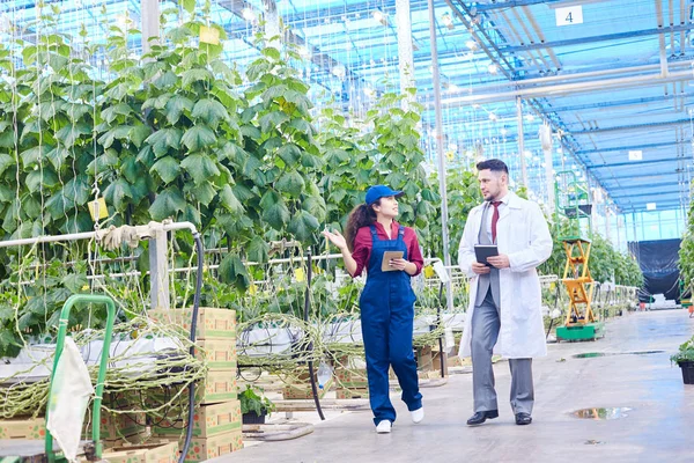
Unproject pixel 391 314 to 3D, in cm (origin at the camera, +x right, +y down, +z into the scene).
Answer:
(24, 45, 494)

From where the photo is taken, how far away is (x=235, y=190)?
5.29 metres

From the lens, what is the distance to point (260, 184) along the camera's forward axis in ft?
17.6

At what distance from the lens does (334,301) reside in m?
7.22

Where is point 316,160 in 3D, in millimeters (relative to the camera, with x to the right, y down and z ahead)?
(-193, -448, 5699)

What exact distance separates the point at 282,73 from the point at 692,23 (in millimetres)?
12920

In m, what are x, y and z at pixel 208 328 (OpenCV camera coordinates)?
(-0.65, 0.45, 4.26)

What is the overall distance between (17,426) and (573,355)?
8.11 meters

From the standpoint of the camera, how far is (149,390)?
14.4ft

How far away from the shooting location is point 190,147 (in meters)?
4.57

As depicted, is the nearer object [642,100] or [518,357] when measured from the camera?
[518,357]

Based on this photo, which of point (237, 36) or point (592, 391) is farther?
point (237, 36)

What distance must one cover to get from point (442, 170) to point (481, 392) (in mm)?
5188

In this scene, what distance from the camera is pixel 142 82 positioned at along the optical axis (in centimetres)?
499

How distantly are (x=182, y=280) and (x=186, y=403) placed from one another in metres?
1.46

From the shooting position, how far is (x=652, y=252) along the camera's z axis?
157ft

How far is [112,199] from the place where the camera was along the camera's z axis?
15.3 ft

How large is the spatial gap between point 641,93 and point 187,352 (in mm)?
20438

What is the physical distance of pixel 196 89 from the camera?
4773 millimetres

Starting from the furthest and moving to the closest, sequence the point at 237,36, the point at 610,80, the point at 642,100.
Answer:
the point at 642,100
the point at 610,80
the point at 237,36

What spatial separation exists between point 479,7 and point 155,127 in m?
10.6

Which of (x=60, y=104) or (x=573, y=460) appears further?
(x=60, y=104)

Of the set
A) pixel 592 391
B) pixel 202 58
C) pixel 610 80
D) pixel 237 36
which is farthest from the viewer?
pixel 610 80
